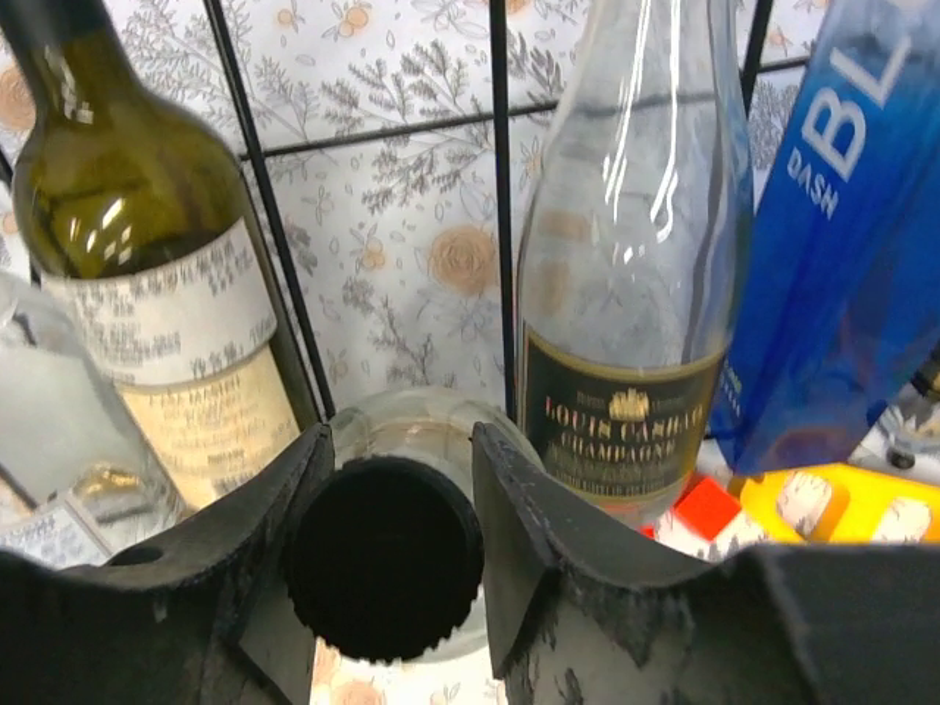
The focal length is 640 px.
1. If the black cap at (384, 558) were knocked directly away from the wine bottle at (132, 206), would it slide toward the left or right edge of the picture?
Right.
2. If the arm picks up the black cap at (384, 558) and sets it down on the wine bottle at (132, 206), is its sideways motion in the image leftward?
Yes.
